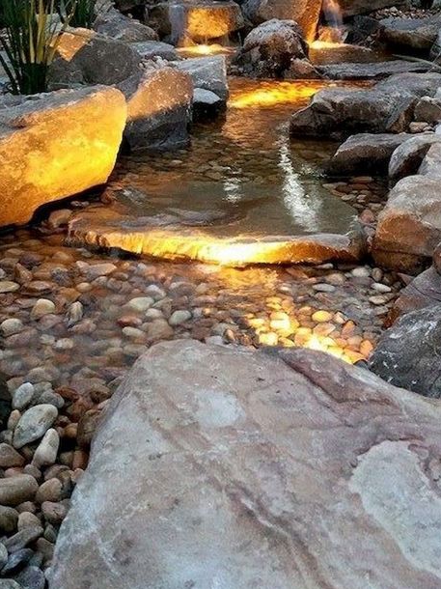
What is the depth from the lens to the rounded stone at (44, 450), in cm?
161.6
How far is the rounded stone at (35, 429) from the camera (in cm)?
168.7
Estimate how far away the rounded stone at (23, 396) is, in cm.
180.1
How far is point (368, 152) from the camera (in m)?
3.504
